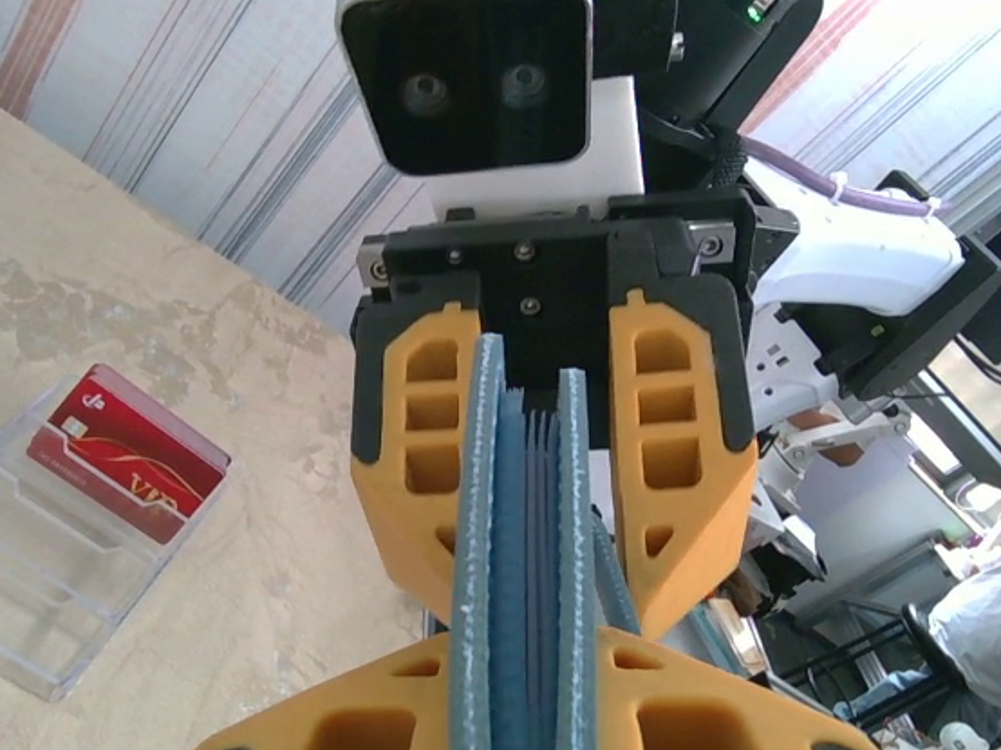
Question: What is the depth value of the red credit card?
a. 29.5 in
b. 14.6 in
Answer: b

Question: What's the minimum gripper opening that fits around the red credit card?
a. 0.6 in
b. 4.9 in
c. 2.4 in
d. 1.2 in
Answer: c

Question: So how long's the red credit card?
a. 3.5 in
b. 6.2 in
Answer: a

